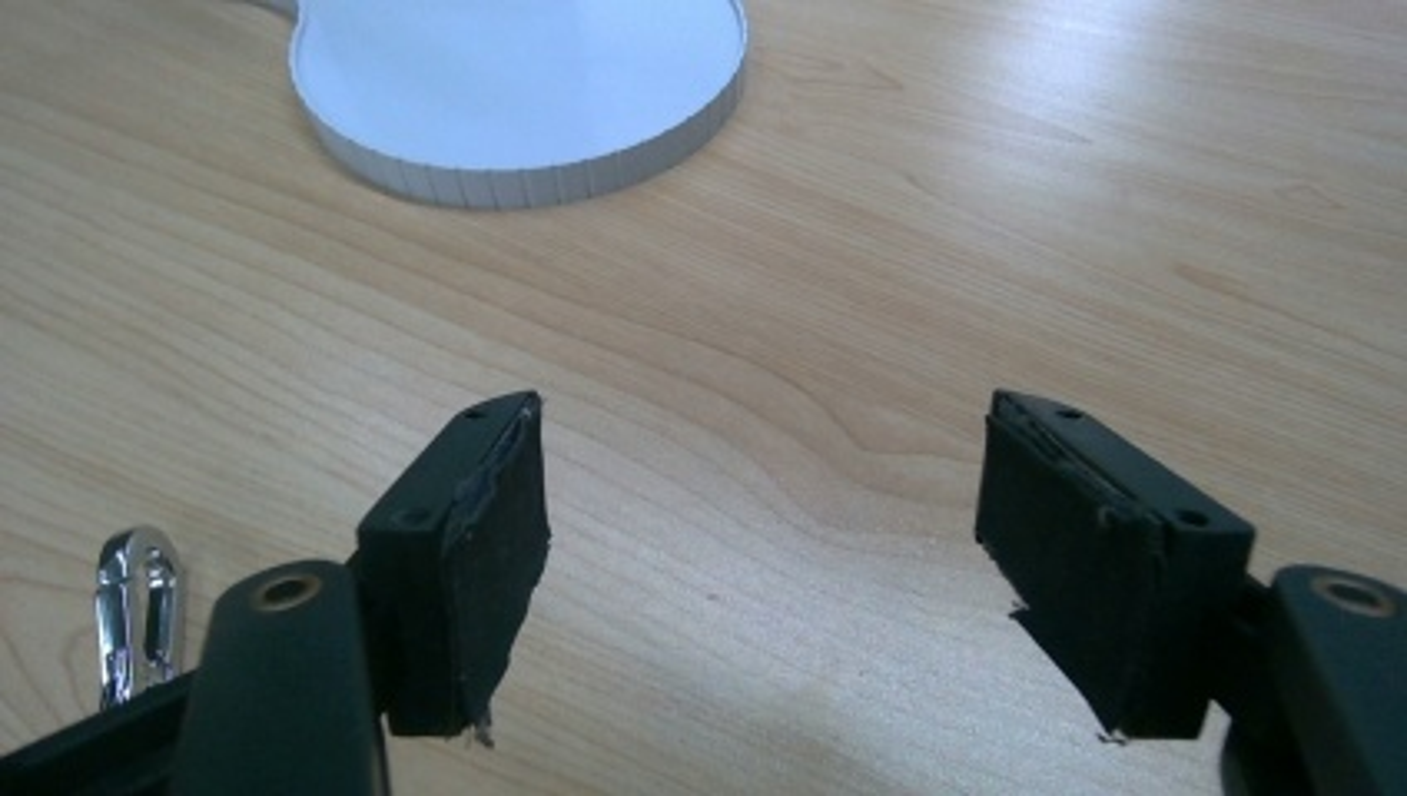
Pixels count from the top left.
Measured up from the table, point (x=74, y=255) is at 0 mm.
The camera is 168 mm above the table.
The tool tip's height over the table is 69 mm.
